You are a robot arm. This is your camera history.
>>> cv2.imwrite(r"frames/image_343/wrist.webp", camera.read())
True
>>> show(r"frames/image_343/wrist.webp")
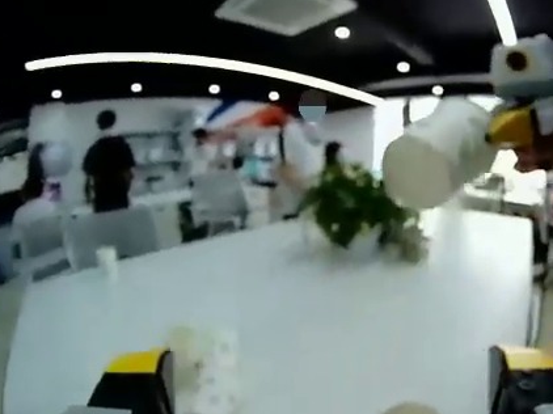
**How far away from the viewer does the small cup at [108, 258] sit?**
80.6 cm.

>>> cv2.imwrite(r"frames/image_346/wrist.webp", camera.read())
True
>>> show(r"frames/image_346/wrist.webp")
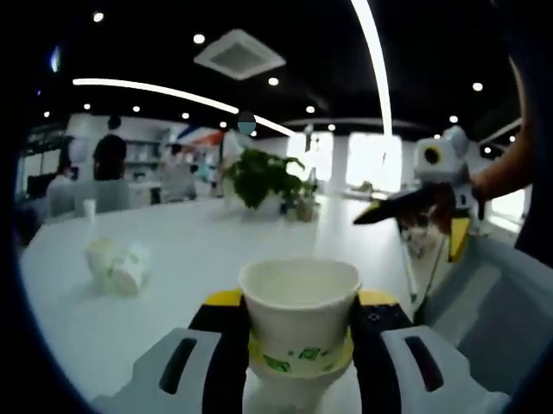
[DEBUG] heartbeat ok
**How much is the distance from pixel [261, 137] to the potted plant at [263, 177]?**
The distance is about 644.7 cm.

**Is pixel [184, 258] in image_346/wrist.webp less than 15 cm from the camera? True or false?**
False

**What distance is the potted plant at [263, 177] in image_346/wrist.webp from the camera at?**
69.3 cm, roughly.

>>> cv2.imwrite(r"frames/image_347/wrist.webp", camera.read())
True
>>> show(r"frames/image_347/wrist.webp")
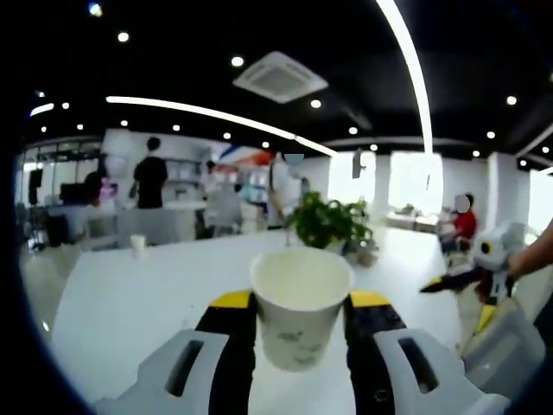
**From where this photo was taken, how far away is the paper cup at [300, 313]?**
It's 7.9 cm away.

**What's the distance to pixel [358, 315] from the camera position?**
Maybe 7.6 cm.

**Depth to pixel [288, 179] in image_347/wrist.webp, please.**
Close to 158.7 cm.

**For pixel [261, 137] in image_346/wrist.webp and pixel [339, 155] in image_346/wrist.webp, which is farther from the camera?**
Pixel [261, 137] in image_346/wrist.webp is farther.

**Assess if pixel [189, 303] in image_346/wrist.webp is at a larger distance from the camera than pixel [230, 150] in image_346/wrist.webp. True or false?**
False

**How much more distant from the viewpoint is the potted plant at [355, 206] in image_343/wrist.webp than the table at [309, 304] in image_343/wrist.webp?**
16.5 cm behind.

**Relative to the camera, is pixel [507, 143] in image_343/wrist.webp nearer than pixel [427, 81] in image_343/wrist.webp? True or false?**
True

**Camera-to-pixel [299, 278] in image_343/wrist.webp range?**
Maybe 76.3 cm.

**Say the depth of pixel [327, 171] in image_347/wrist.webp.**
I'd estimate 626.4 cm.

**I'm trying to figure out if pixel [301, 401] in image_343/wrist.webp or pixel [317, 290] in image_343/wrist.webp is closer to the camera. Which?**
The closer one is pixel [301, 401] in image_343/wrist.webp.

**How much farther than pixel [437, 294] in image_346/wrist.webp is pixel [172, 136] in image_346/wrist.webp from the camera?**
Depth difference is 392.7 cm.

